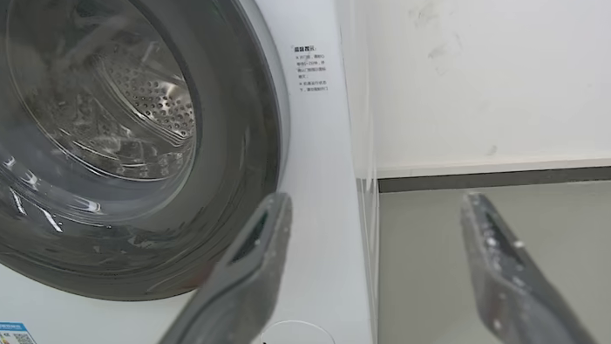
**Question:** Depth estimate for point column 78, row 266, please. [cm] Leave out the unit.
**Answer:** 59

**Question:** camera to point column 262, row 120 distance pls
[cm] Leave out the unit.
**Answer:** 43

**Question:** Guess how far point column 20, row 78 is from the lens. [cm] Leave out the unit.
**Answer:** 57

**Question:** For this image, determine the depth of point column 138, row 223. [cm] Leave out the unit.
**Answer:** 56

**Question:** How far does the camera sit from point column 504, row 34, in cm? Leave out the unit.
**Answer:** 96

**Question:** What's the distance between point column 262, row 120 and point column 78, row 266, in cm? Leave out the unit.
**Answer:** 34

**Question:** Let me know the depth of point column 286, row 46. [cm] Leave out the unit.
**Answer:** 45

